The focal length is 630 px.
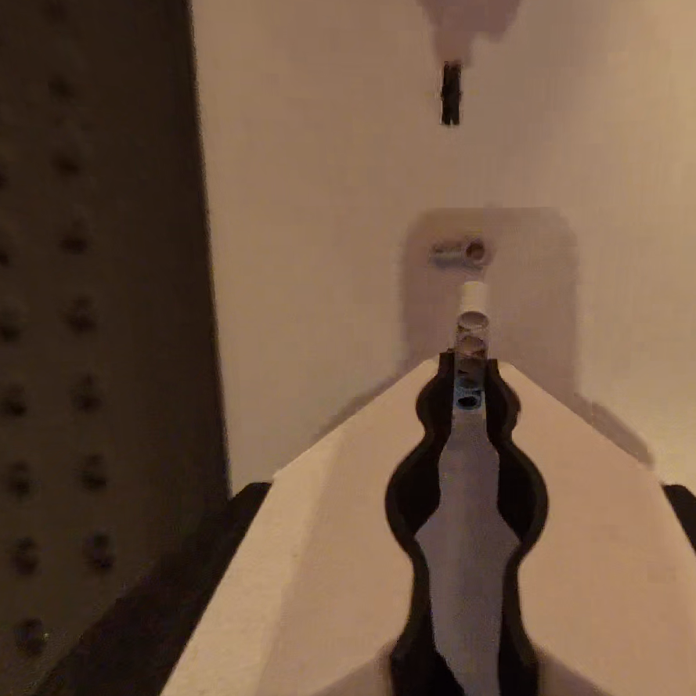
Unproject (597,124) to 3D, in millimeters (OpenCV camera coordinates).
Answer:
(70, -60, 170)

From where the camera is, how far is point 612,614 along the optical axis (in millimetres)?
66

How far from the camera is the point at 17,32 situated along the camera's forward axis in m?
0.208

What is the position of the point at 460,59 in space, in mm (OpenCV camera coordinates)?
(35, -80, 185)

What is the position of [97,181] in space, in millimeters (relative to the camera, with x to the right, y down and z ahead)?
(-64, -43, 195)

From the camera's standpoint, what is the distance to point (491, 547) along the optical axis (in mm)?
166

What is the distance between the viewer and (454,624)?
0.166 m

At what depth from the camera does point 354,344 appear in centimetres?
18.6

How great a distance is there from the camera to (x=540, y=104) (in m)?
0.176

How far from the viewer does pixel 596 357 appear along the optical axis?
16.2 cm

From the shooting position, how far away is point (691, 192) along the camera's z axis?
15.9cm

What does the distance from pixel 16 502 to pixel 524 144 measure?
6.77 inches

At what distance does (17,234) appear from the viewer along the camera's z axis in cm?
20.1
